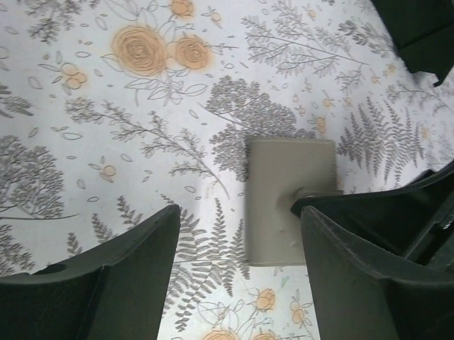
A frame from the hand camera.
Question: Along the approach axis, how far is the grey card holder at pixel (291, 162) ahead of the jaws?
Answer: The grey card holder at pixel (291, 162): 8.5 centimetres.

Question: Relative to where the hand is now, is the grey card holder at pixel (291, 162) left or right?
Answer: Right, no doubt.

